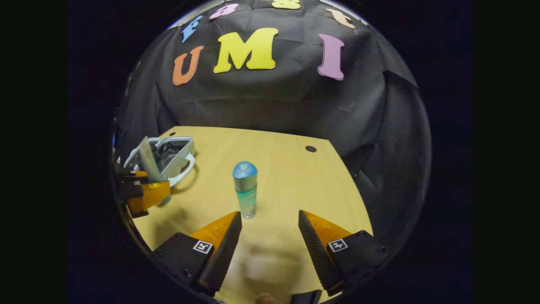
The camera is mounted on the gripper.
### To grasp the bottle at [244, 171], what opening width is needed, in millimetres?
36

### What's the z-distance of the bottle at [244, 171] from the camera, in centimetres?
20.2

